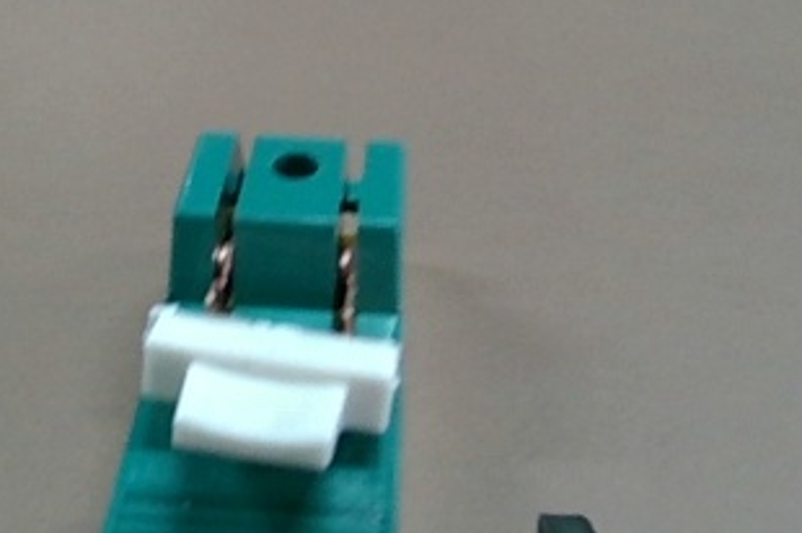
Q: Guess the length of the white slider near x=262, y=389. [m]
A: around 0.037 m
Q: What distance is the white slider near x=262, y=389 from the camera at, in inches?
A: around 5.7 in
